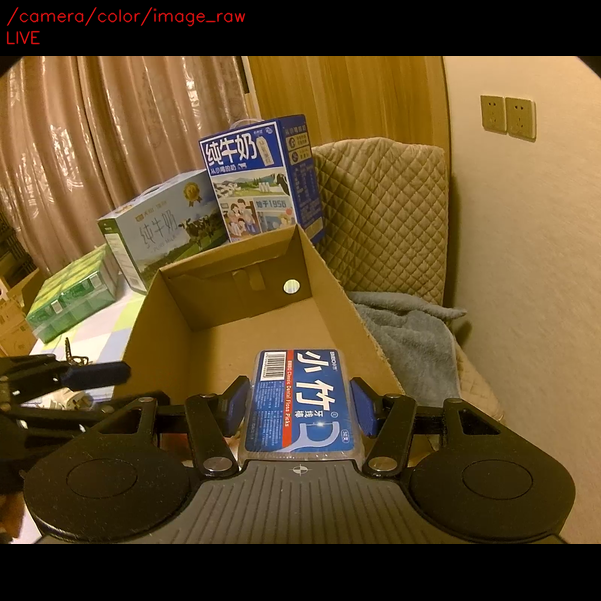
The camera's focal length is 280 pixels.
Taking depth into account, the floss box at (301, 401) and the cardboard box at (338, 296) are 155mm apart.
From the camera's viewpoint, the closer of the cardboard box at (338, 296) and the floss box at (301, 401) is the floss box.
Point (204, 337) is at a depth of 427mm.
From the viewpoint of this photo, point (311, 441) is 104mm away.
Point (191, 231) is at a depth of 605mm.
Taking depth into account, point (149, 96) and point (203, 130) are 394mm apart.
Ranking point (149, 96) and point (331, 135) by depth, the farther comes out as point (149, 96).
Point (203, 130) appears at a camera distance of 1108mm.
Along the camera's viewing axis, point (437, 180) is 593mm out.
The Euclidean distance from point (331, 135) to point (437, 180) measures 287mm.
